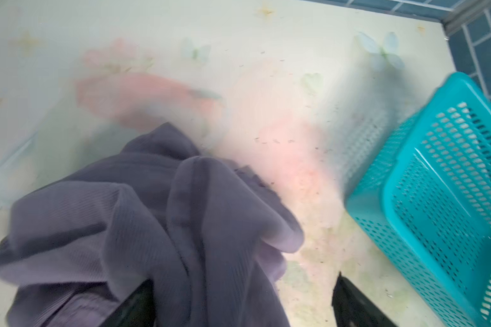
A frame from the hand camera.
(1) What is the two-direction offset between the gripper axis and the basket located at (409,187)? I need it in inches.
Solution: right: 11.1 / down: 4.9
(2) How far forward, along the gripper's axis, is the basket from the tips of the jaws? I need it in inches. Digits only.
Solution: 9.7
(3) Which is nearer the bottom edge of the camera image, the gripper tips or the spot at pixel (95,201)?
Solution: the gripper tips
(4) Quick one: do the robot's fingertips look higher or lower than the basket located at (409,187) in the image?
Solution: lower
